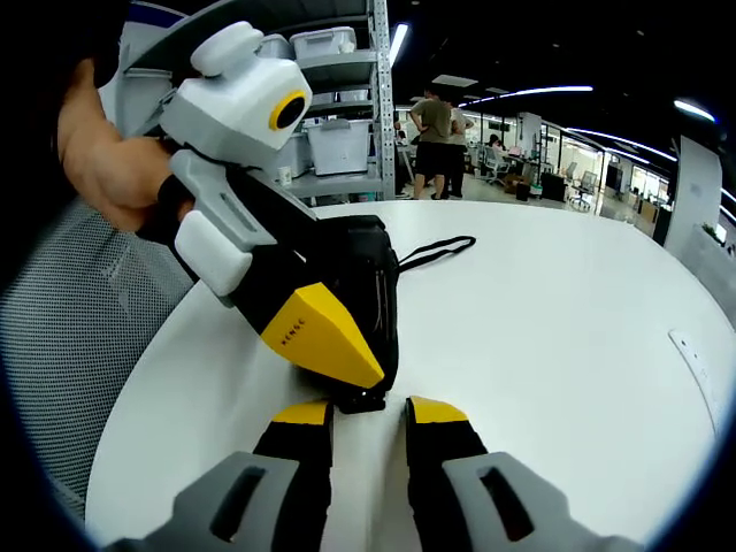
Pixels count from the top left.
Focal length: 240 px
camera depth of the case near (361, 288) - 4 in
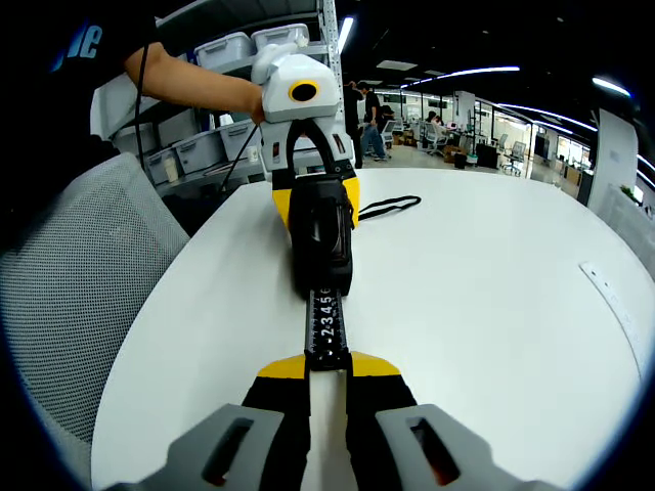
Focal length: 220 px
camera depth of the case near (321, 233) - 6 in
